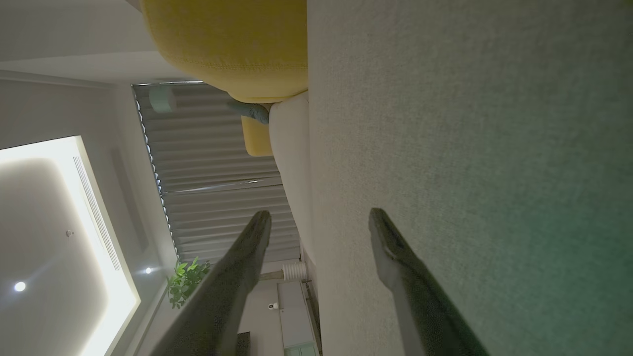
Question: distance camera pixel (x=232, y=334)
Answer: 66mm

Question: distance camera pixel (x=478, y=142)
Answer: 93mm

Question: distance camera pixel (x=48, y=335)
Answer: 1987mm

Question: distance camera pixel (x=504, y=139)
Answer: 84mm

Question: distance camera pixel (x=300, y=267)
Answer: 3734mm

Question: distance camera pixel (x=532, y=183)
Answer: 77mm

